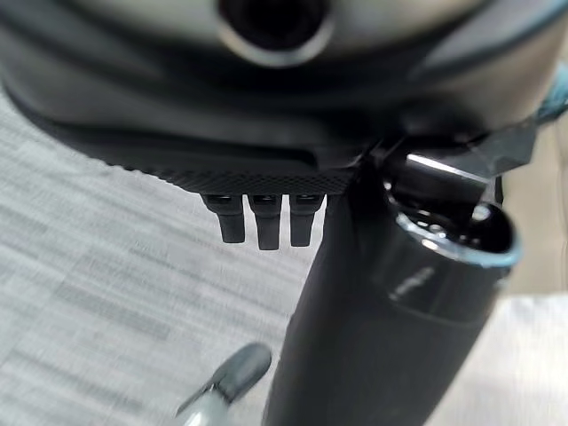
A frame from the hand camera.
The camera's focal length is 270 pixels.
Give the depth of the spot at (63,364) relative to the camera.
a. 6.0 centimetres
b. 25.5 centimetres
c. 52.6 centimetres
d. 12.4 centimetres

c. 52.6 centimetres

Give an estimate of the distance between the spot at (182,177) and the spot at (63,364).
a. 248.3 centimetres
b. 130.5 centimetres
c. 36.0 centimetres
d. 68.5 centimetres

d. 68.5 centimetres

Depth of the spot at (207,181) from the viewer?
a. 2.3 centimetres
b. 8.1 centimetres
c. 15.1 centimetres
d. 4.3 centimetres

b. 8.1 centimetres

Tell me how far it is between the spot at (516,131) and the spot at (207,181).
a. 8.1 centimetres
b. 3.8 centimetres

a. 8.1 centimetres

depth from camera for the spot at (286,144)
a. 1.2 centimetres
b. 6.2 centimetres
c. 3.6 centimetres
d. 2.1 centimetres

b. 6.2 centimetres

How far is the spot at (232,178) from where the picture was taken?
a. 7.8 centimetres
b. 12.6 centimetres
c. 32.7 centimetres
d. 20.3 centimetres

a. 7.8 centimetres

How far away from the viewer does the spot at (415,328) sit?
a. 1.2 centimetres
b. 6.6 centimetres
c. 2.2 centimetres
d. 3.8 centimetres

b. 6.6 centimetres

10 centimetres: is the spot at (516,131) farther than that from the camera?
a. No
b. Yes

a. No

